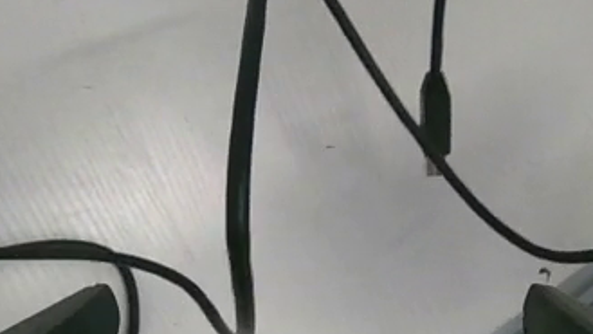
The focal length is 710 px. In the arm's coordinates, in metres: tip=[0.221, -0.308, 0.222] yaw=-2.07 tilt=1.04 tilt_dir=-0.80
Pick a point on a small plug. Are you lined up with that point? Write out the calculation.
Small plug: at (435, 91)
Going straight down, the gripper lands at: (120, 290)
Offset right in the image ≈ 0.123 m
Offset up in the image ≈ 0.092 m
Image right, in the arm's axes = (cos(yaw), sin(yaw)) = (cos(-2.07), sin(-2.07)) = (-0.479, -0.878)
Image up, in the arm's axes = (-sin(yaw), cos(yaw)) = (0.878, -0.479)
Move = offset right × image right + offset up × image up = 0.123 × (-0.479, -0.878) + 0.092 × (0.878, -0.479) = (0.022, -0.152) m
New position = tip + move = (0.221, -0.308) + (0.022, -0.152) = (0.243, -0.460) m
Distance to move = √(0.022² + (-0.152)²) = 0.154 m
Lined up (within 0.02 m)? 0.154 ≥ 0.02, so no
